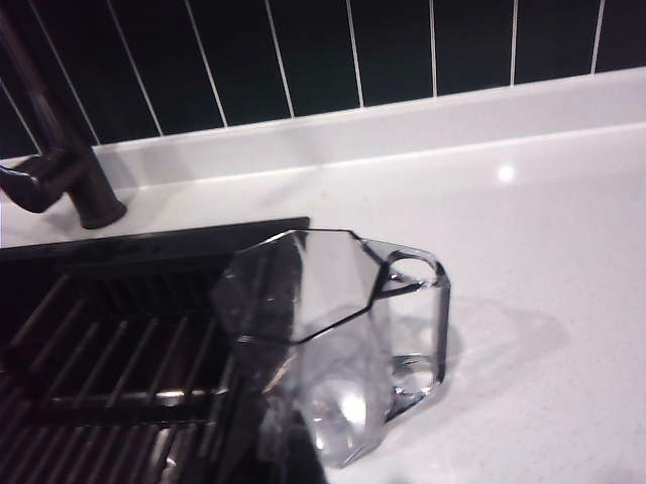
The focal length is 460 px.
The spot at pixel (146, 413) is at a depth of 36.7 cm.
The spot at pixel (287, 271) is at a depth of 23.6 cm.
The spot at pixel (95, 437) is at a depth of 35.5 cm.
